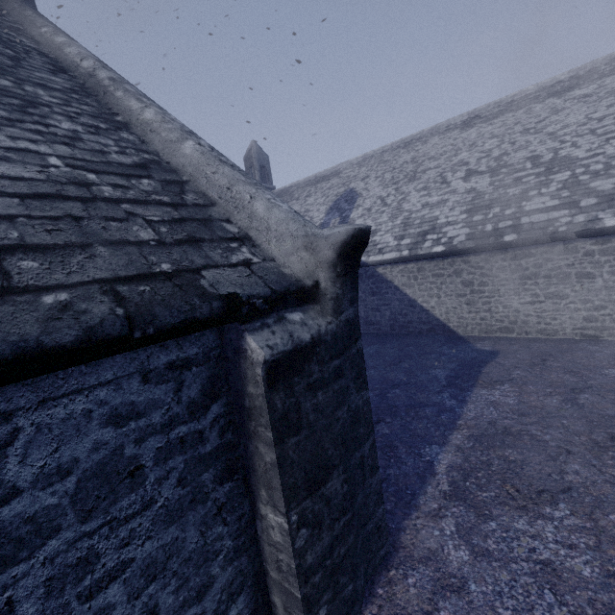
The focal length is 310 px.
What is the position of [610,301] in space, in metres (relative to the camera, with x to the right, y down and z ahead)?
(7.79, -0.16, 7.90)

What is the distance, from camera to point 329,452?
2.41 meters

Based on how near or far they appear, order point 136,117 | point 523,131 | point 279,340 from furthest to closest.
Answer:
point 523,131, point 136,117, point 279,340

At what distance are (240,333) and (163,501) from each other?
3.56 ft

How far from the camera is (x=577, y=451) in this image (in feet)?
13.8

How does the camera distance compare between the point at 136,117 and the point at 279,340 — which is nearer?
the point at 279,340

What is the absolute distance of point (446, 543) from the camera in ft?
10.5

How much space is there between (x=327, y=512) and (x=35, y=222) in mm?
2800

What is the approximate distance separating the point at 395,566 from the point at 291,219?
11.5 feet

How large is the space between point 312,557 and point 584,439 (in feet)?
14.7

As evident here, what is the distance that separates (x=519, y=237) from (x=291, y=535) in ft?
31.9

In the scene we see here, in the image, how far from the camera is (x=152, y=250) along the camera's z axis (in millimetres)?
2084

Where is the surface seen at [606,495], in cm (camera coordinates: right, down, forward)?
(337, 212, 347)

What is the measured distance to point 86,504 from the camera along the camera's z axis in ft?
5.07

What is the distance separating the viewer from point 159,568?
1.80 metres

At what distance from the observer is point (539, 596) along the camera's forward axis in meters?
2.60

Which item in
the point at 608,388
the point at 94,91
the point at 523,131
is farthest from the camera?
the point at 523,131

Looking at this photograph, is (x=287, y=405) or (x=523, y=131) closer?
(x=287, y=405)

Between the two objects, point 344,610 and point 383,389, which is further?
point 383,389

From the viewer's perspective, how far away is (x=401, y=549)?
10.5 ft

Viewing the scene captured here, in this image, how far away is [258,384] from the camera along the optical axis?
2.03 m

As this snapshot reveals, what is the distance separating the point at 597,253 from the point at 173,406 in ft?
34.1

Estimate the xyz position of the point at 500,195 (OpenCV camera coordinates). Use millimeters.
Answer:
(6364, -3698, 10156)
